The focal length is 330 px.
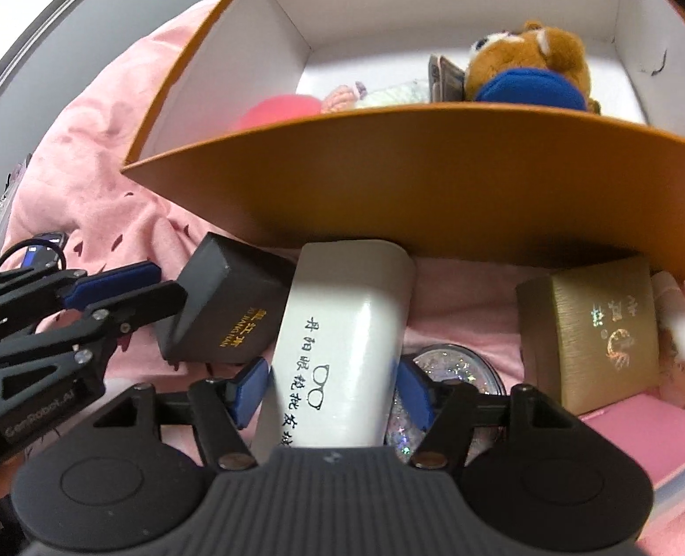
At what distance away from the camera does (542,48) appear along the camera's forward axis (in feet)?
0.290

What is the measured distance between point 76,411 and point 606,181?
190 millimetres

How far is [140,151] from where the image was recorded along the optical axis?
136 mm

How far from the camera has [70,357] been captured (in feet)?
0.281

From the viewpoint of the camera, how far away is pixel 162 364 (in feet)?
0.593

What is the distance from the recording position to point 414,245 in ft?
0.545

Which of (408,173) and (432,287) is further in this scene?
(432,287)

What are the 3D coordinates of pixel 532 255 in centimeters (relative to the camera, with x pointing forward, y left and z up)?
(14.0, -9.2, 1.1)

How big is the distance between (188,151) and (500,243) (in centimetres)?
13.8

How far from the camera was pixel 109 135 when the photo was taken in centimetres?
22.6

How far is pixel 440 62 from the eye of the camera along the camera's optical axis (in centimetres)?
9.4

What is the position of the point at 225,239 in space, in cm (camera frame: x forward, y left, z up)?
(16.2, 6.0, 2.0)

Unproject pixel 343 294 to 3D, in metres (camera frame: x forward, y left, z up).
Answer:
(0.142, 0.000, -0.007)

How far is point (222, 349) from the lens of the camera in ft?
0.584

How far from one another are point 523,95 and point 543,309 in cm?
8.5

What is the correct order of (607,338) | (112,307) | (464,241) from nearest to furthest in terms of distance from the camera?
1. (607,338)
2. (112,307)
3. (464,241)

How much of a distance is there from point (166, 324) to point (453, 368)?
5.90 inches

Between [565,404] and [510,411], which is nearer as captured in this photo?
[510,411]

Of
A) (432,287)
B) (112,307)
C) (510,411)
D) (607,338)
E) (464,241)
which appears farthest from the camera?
(432,287)

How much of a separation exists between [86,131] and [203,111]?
0.160 m

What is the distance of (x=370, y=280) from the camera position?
0.142 metres

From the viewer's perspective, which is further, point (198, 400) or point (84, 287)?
point (84, 287)

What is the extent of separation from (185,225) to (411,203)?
7.54 inches
